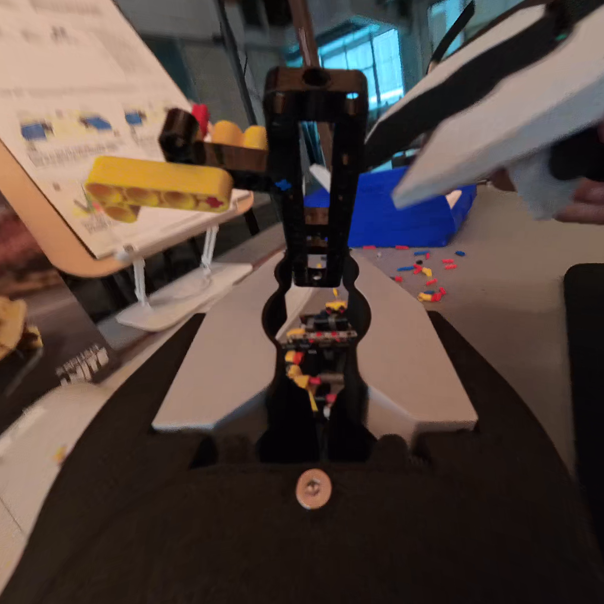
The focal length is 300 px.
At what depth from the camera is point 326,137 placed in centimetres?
476.2

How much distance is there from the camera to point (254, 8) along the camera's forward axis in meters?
4.511

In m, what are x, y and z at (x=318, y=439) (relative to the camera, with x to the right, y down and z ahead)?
(0.013, 0.096, 0.221)

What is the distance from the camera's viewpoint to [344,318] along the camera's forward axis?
32.8cm

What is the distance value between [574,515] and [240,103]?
560.7 centimetres

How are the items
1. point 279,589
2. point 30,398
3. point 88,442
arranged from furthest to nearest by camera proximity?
point 30,398 > point 88,442 > point 279,589

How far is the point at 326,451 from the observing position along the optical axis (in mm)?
213

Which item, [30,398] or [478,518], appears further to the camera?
[30,398]

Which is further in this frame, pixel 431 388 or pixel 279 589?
pixel 431 388

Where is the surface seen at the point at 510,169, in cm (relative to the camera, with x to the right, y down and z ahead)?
(7.3, -4.6, 9.6)

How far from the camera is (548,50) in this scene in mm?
109

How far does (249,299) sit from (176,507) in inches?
2.35

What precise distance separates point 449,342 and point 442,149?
0.199 feet

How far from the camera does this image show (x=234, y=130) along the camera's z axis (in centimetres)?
7.5

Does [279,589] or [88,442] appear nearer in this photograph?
[279,589]

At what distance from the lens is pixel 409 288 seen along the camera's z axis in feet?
1.291

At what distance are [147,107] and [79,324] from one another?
1.184 ft

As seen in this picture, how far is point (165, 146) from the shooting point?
0.066m

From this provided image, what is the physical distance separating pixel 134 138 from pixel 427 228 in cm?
48.1

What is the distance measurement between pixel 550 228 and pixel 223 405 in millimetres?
542

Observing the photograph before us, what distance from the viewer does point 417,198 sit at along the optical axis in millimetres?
98

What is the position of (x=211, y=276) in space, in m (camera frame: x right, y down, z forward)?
(-0.183, -0.057, 0.631)

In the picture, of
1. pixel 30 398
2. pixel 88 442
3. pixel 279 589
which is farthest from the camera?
pixel 30 398
